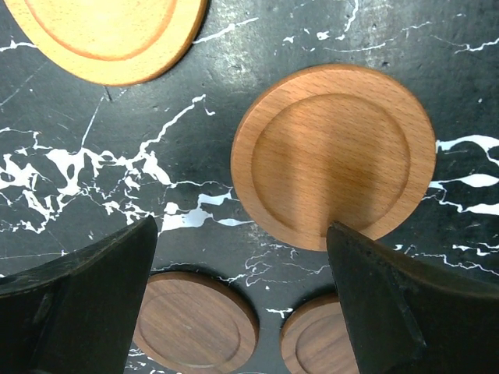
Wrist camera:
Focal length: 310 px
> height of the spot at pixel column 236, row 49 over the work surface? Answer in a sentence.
Relative to the work surface, the height of the spot at pixel column 236, row 49 is 0.000 m.
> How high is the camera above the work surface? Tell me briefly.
The camera is 0.140 m above the work surface.
